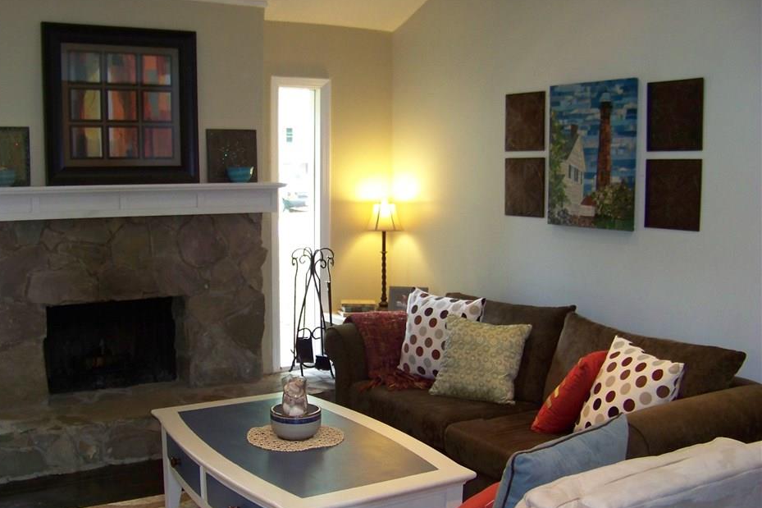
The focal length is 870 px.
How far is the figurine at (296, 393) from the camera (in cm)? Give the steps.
Endpoints: (296, 375), (293, 417)
True size ≈ 16.8 cm
Size in the image = √((296 - 293)² + (417 - 375)²) = 42 px
Distance from the camera = focal length × true size / size in the image = 870 × 16.8 / 42 = 348.0 cm
